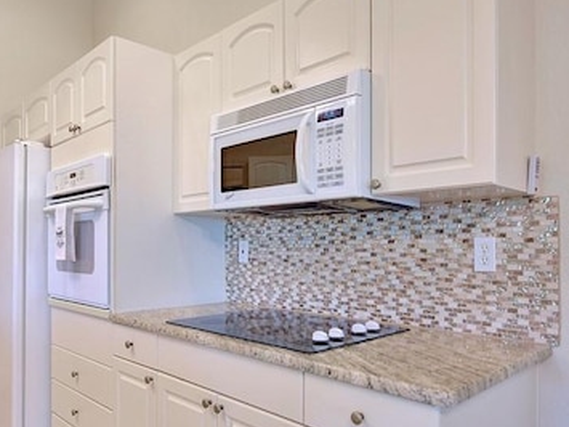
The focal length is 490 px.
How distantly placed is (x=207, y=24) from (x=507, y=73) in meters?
1.84

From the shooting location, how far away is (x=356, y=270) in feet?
6.32

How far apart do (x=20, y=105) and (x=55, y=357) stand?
5.31 ft

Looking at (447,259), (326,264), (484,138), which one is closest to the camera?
(484,138)

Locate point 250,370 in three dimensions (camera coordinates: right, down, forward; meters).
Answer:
(-0.10, 0.46, 1.41)

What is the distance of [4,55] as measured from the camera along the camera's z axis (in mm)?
3455

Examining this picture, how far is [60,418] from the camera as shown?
2.41 metres

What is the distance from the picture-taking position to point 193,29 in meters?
2.84

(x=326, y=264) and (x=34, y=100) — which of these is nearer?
(x=326, y=264)

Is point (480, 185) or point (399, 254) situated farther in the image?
point (399, 254)

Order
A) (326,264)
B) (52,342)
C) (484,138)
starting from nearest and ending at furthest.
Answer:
(484,138)
(326,264)
(52,342)

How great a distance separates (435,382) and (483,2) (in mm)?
990

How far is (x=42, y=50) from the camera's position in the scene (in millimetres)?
3659

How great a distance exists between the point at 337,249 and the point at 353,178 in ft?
1.78

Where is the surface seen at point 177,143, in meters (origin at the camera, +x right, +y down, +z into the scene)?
(-0.50, -0.32, 2.32)

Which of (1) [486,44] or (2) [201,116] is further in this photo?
(2) [201,116]

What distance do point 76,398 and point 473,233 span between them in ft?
6.31

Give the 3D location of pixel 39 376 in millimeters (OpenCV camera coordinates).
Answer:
(-1288, 858, 2524)

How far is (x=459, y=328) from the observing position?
1.61 metres

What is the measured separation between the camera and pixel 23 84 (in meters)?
3.53

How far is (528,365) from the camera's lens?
1306 millimetres

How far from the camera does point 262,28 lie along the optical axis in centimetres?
192

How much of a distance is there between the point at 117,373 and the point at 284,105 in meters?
1.27
